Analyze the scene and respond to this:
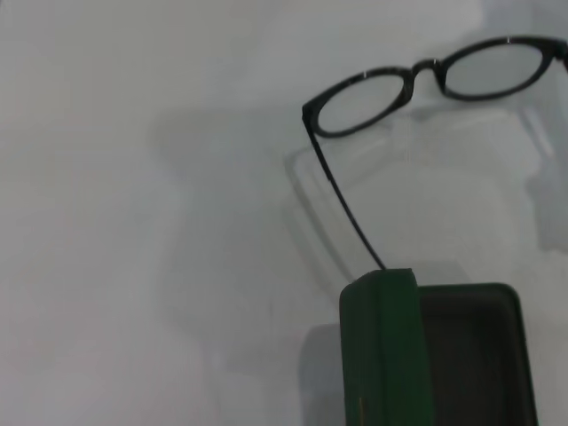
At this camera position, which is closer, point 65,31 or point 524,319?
point 524,319

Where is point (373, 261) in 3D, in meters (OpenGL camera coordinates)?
(0.055, -0.026, -0.313)

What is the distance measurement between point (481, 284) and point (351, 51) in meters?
0.179

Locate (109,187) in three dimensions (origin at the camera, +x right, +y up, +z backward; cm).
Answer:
(-11.1, 1.8, -35.6)

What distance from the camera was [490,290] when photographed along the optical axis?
288 millimetres

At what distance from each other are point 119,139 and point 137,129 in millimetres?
14

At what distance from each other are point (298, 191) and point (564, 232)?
15.2 centimetres

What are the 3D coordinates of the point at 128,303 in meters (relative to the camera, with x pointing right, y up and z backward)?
(-0.089, -0.052, -0.324)

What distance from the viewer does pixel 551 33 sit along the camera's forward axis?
0.353 metres

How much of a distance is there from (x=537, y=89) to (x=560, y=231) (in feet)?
0.309

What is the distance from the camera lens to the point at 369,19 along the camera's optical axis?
0.378 m

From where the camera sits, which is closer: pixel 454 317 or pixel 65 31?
pixel 454 317

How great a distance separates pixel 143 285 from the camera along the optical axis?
12.87 inches

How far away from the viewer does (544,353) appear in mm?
281

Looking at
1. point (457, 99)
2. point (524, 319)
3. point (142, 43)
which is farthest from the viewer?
point (142, 43)

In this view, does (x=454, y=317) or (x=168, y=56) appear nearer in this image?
(x=454, y=317)

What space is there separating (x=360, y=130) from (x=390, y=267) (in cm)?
9.2

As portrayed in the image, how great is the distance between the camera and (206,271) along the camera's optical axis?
0.325 metres

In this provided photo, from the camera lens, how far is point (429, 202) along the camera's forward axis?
0.321m

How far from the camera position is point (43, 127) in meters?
0.382

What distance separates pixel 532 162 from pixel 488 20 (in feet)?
0.353

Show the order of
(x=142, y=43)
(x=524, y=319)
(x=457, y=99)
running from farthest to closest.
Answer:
1. (x=142, y=43)
2. (x=457, y=99)
3. (x=524, y=319)

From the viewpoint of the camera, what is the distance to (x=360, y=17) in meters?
0.380
